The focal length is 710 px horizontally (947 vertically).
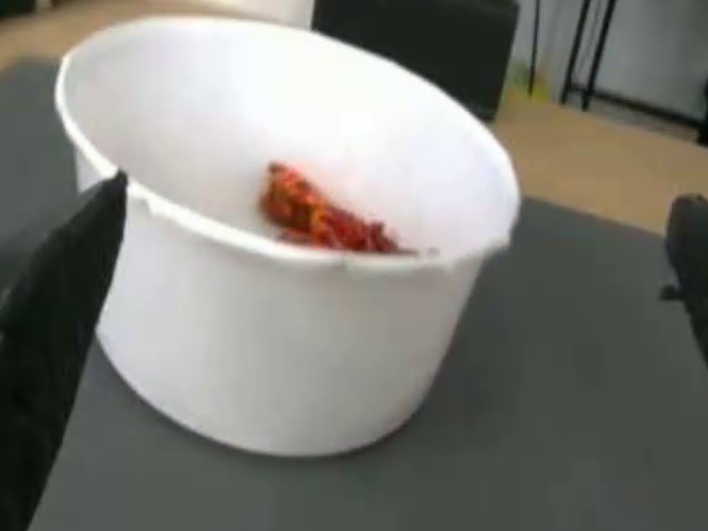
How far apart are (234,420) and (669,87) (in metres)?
3.166

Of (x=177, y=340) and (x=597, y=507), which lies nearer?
(x=177, y=340)

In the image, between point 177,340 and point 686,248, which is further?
point 177,340

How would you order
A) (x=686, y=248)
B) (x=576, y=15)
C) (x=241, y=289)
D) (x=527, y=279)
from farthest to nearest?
(x=576, y=15) → (x=527, y=279) → (x=241, y=289) → (x=686, y=248)

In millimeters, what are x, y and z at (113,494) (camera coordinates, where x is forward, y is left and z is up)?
(294, 100, -71)

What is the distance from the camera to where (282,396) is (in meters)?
0.310

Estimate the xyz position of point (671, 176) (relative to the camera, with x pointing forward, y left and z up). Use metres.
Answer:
(0.741, -0.333, 0.071)

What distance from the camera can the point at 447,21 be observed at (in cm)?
69.7

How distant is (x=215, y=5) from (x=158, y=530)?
24.92 inches

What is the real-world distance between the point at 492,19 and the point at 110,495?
53.0cm

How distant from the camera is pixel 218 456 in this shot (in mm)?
321

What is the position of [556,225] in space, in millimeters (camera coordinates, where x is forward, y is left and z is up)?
(577, -165, 25)

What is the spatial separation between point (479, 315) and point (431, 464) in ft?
0.400

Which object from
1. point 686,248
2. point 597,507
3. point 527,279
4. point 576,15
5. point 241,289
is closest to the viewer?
point 686,248

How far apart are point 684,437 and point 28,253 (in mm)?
399

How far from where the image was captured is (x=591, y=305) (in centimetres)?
49.6

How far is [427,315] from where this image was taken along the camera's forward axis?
0.317 meters

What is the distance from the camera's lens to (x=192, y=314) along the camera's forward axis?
11.49 inches

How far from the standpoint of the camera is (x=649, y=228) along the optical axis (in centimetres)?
62.2

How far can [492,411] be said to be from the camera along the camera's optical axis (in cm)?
39.1

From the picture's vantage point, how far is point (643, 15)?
2960 millimetres

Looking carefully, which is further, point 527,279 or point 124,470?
point 527,279

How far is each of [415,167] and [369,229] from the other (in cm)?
3.9
